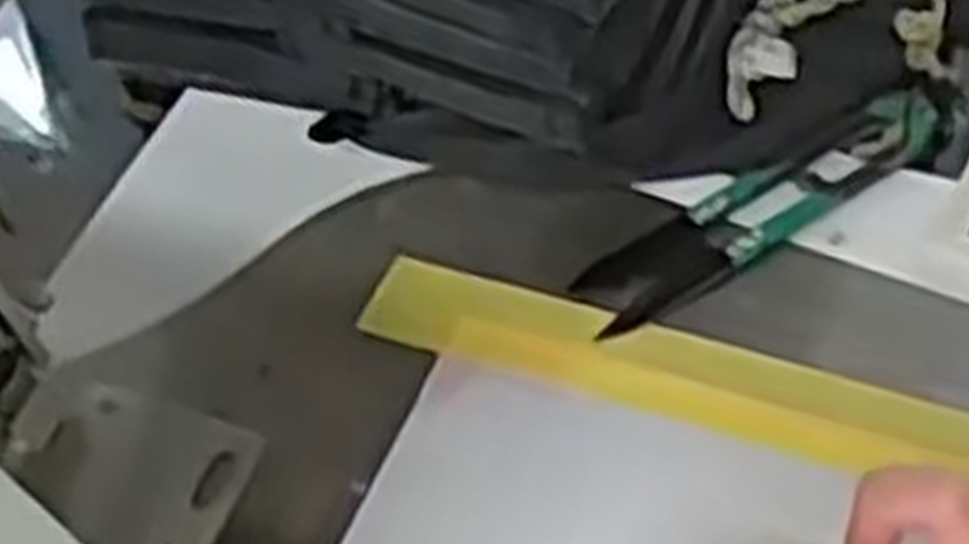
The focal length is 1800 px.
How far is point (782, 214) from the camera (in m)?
0.45
